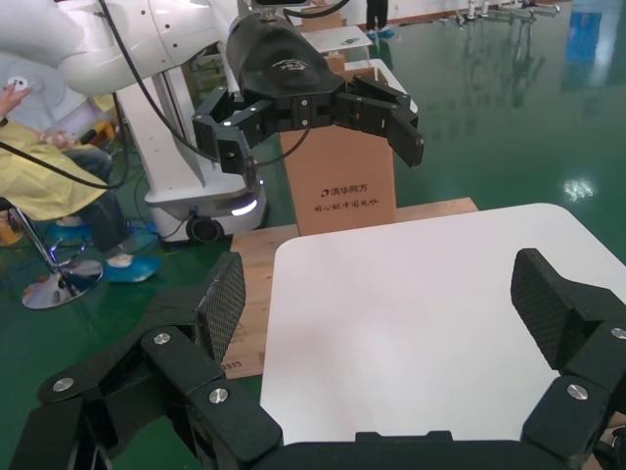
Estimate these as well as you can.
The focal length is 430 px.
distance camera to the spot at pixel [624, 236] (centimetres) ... 171
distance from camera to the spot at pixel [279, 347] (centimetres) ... 61
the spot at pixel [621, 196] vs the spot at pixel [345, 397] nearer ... spot at pixel [345, 397]
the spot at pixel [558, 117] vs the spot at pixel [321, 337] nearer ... spot at pixel [321, 337]
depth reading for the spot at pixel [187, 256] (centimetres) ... 230
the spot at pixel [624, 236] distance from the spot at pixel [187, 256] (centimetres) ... 208
